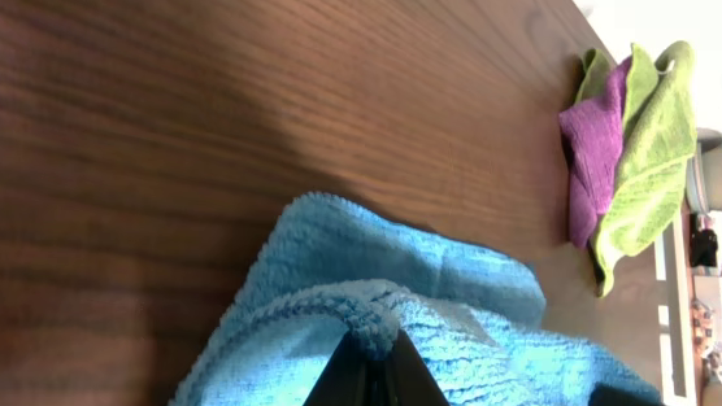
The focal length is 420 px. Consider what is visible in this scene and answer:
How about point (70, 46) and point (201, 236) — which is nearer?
point (70, 46)

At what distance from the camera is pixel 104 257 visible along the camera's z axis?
0.399 feet

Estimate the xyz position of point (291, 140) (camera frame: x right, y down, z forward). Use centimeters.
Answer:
(-2.8, -2.5, 17.2)

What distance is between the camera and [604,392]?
23.9 centimetres

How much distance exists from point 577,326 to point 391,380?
0.412 meters

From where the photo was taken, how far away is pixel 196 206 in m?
0.142

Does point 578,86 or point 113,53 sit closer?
point 113,53

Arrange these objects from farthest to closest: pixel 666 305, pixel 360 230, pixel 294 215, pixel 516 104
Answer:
pixel 666 305 → pixel 516 104 → pixel 360 230 → pixel 294 215

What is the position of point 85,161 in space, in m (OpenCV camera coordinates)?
(-0.078, -0.012, 0.120)

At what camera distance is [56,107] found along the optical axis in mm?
115

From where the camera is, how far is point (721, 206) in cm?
100.6

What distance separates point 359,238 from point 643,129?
14.78 inches

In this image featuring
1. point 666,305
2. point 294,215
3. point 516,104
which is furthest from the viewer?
point 666,305

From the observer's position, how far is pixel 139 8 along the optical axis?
0.133 m

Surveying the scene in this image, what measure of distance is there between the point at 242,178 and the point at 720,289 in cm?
124.8

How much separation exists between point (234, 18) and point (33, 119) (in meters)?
0.076

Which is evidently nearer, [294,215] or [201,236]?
[201,236]

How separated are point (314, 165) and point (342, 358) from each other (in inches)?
4.48

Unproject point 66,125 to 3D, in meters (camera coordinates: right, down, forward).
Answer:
(-0.081, -0.022, 0.117)

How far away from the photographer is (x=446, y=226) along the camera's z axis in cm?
25.1

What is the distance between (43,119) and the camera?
0.371ft

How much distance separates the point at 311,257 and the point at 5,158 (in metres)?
0.100

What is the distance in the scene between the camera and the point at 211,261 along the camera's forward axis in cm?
14.5
